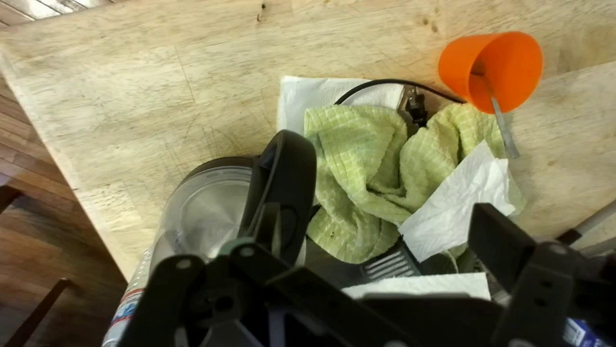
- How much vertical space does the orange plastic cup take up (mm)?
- Around 82 mm
